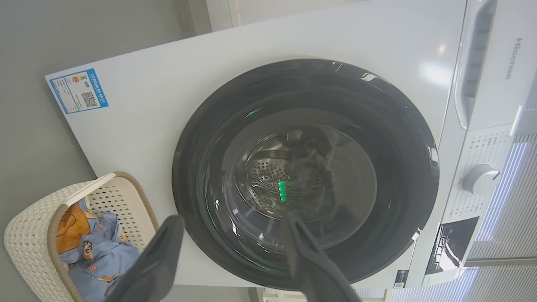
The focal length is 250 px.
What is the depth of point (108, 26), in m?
0.64
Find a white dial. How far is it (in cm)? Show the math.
Position in the image: (482, 179)
Edge pixels: (474, 194), (489, 165)
Apparent span = sqrt((489 - 474)^2 + (194 - 165)^2) = 33 px
Real span ≈ 5.2 cm
Distance = focal length * real span / apparent span = 250 * 5.2 / 33 = 39.4 cm
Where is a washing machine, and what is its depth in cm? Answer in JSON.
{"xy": [332, 114], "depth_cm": 37.8}
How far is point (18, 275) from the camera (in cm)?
39.8
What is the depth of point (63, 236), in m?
0.44
